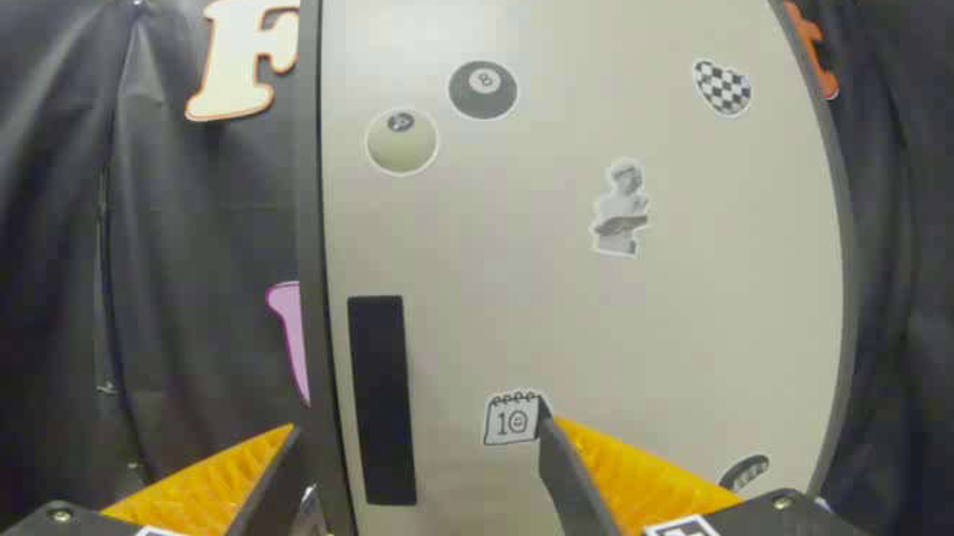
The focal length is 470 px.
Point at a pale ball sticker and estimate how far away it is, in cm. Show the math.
Position in the image: (402, 139)
Edges: (365, 141), (437, 141)
Size in pixels = 437 − 365 = 72 px
Physical size ≈ 4.2 cm
Distance = focal length × physical size / size in pixels = 470 × 4.2 / 72 = 27.4 cm
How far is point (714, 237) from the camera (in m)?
0.245
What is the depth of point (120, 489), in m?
0.623
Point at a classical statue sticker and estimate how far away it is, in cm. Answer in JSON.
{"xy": [621, 209], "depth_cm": 25.1}
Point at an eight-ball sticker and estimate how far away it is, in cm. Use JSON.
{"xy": [483, 88], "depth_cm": 26.5}
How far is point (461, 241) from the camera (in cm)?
25.6
